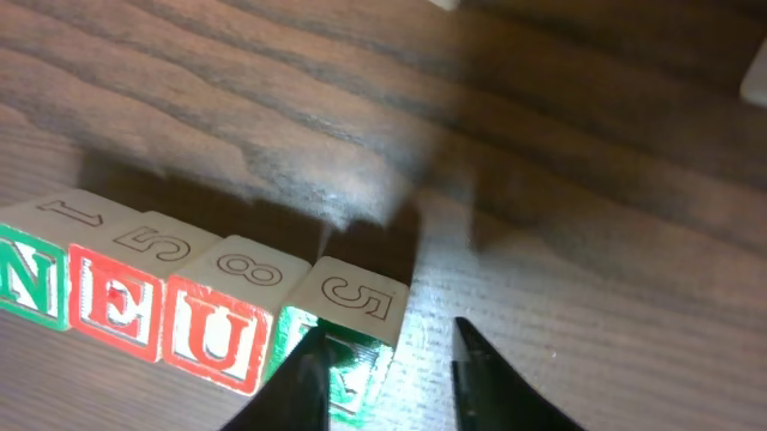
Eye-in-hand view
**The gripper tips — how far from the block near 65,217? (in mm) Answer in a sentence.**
The gap between the jaw tips and the block near 65,217 is about 102 mm.

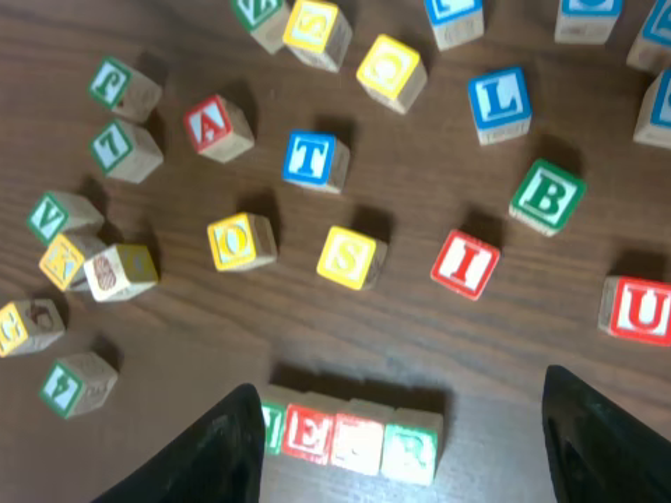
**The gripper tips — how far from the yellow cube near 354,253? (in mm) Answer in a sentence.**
The gap between the jaw tips and the yellow cube near 354,253 is about 175 mm.

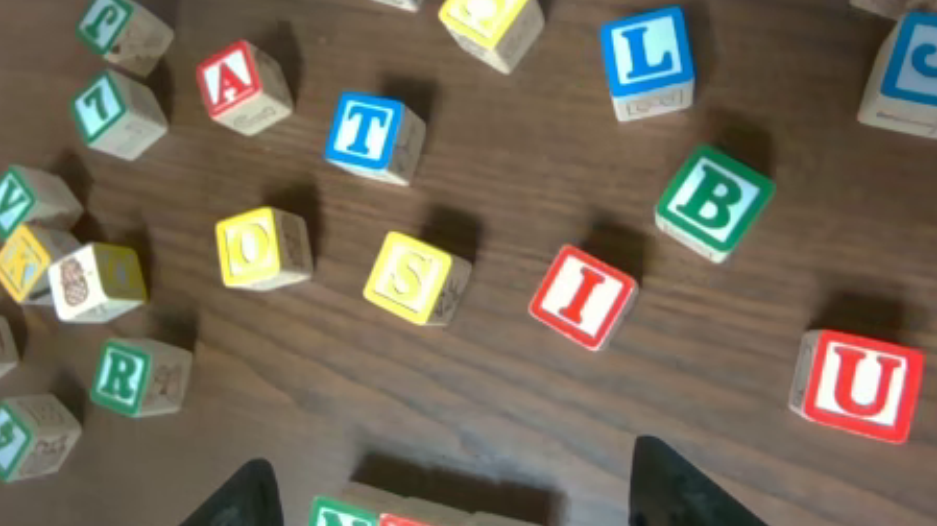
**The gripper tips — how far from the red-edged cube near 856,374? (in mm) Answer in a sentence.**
The gap between the jaw tips and the red-edged cube near 856,374 is about 181 mm.

